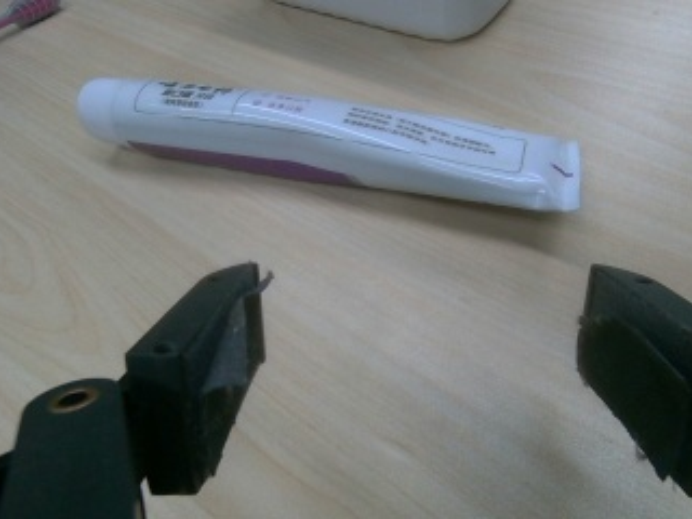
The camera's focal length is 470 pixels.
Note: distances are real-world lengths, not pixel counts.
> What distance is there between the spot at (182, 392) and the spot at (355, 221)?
about 11.5 centimetres
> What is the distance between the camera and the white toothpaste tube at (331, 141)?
about 16.4 centimetres
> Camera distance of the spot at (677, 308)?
about 7.0 centimetres
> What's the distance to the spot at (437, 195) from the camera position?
about 16.2 centimetres
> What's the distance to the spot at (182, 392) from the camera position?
about 6.6 centimetres
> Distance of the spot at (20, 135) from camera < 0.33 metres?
yes
